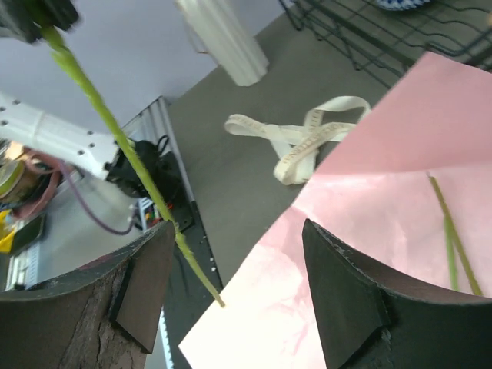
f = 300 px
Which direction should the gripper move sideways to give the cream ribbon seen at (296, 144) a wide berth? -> left
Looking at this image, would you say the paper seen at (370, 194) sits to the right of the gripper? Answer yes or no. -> yes
